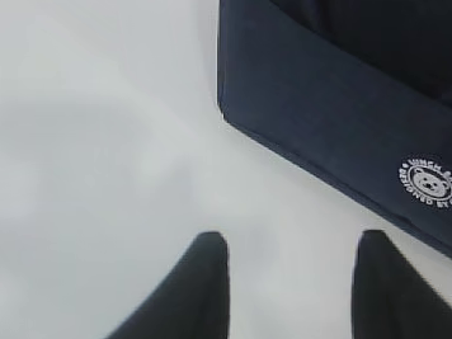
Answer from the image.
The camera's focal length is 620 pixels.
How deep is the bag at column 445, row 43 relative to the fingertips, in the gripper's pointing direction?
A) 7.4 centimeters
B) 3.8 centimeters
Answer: A
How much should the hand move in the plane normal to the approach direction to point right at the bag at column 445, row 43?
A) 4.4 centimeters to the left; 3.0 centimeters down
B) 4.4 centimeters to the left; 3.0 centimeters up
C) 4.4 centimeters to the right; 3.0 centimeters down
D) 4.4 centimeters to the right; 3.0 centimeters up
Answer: D
